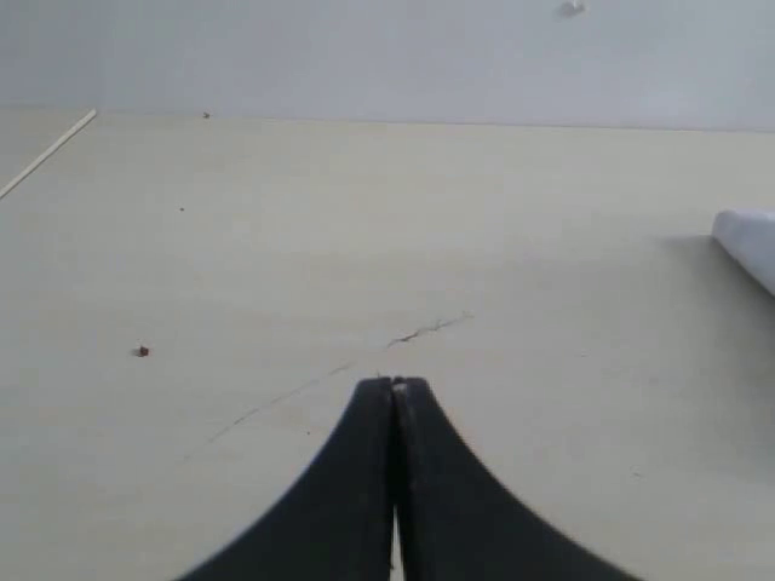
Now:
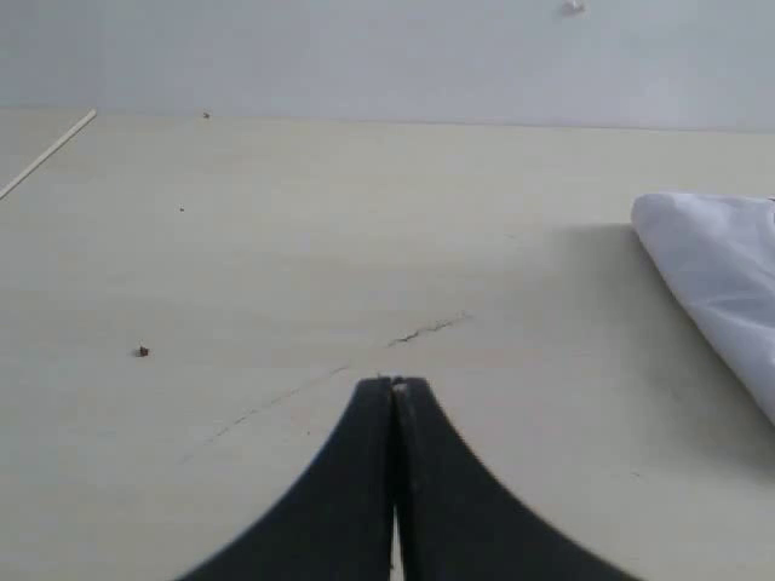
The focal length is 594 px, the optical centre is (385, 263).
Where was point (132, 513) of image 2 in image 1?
[131, 514]
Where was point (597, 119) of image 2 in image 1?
[598, 118]
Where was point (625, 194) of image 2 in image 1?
[626, 193]
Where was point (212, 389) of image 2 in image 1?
[211, 389]
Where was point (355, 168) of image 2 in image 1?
[355, 168]
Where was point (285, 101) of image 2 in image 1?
[284, 101]
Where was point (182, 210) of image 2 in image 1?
[181, 210]
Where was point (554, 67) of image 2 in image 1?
[554, 66]
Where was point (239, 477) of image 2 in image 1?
[238, 478]
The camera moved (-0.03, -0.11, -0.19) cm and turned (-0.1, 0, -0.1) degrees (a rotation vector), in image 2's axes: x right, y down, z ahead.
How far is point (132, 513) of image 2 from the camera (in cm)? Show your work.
Same point in image 1: (131, 514)
Lens distortion: small
Without the rotation = (131, 514) rotated by (0.1, 0, 0.1) degrees = (131, 512)
Disparity in x = 131 - 132 = -1 px, too small to triangulate
Depth: about 28.8 cm
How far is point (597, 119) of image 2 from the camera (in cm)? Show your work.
Same point in image 1: (598, 118)
Lens distortion: small
Without the rotation = (598, 118) rotated by (0.1, 0, 0.1) degrees = (598, 117)
Disparity in y = 117 - 119 = -2 px, too small to triangulate
Depth: about 65.0 cm
